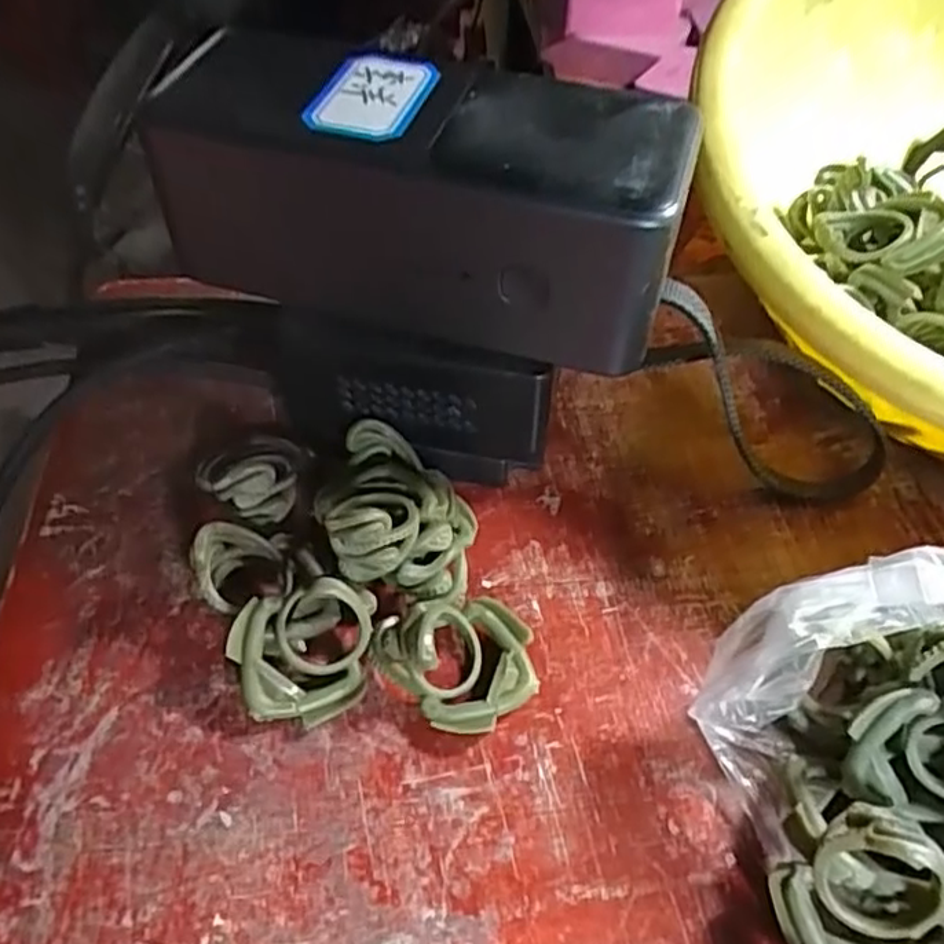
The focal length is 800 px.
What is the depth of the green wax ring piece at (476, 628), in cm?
20.1
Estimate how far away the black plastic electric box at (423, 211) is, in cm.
20.2
